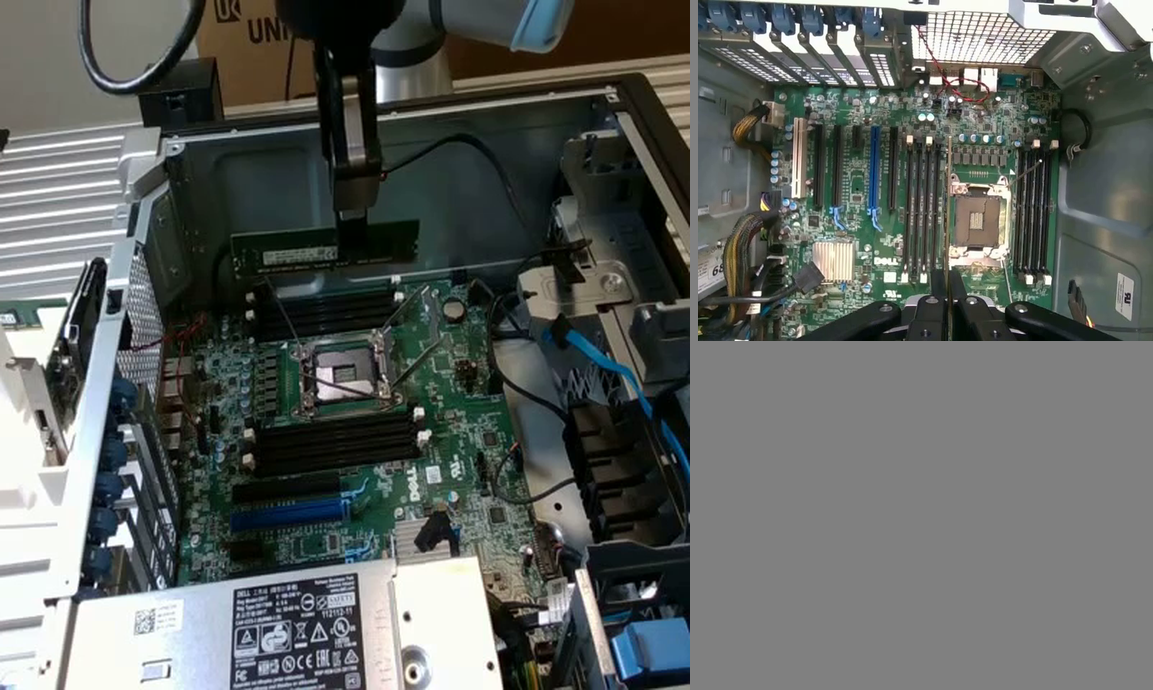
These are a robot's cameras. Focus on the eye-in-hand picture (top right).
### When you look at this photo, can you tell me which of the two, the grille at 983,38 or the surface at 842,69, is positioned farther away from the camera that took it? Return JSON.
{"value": "surface at 842,69"}

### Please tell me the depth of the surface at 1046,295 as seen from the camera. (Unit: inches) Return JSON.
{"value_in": 12.6}

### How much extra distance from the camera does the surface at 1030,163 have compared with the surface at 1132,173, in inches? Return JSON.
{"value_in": 4.5}

